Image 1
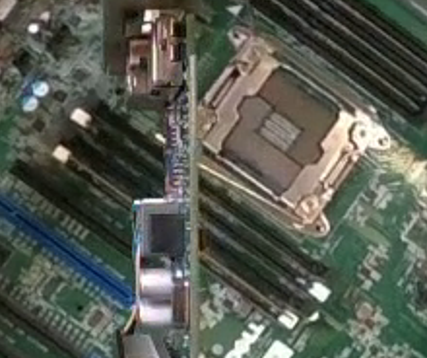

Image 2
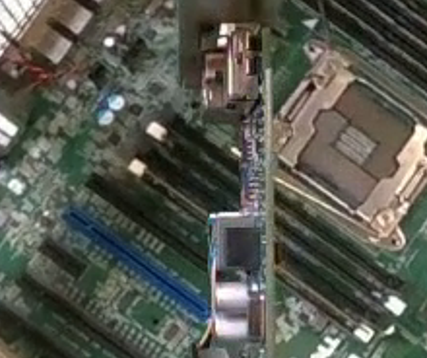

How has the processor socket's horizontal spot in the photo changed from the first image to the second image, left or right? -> Right.
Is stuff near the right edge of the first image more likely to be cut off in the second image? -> Yes.
